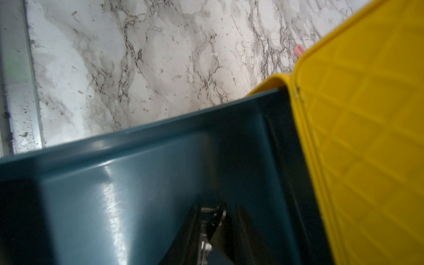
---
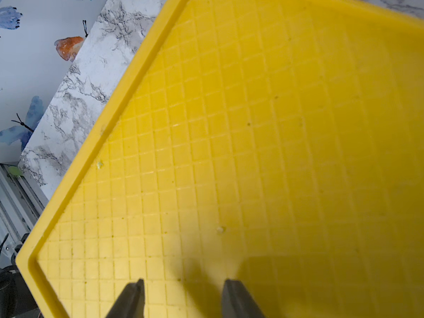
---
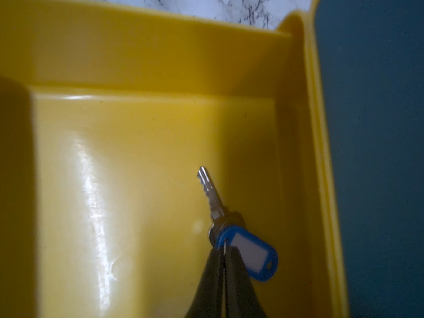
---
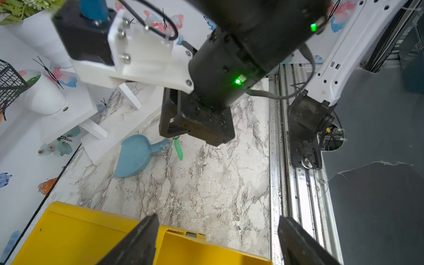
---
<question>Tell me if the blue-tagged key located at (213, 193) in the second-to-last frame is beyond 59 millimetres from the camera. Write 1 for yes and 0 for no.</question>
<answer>1</answer>
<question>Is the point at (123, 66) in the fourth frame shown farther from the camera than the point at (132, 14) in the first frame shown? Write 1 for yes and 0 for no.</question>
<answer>0</answer>
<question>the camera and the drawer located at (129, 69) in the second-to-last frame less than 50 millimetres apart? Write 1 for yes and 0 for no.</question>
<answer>0</answer>
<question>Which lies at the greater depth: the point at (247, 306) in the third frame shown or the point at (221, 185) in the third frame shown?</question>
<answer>point at (221, 185) in the third frame shown</answer>
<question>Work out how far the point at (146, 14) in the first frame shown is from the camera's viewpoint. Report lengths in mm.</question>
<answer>201</answer>
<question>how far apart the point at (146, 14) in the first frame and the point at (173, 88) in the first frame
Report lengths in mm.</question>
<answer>102</answer>
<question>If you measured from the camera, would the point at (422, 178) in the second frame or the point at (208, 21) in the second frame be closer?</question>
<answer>point at (422, 178) in the second frame</answer>
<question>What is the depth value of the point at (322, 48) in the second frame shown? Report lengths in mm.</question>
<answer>103</answer>
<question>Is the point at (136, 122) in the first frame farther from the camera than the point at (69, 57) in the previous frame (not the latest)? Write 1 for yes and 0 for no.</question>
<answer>1</answer>
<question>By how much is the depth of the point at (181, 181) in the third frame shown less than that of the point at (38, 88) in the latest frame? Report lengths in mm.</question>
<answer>308</answer>
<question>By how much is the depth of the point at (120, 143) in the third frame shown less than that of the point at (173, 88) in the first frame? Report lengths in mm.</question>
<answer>93</answer>
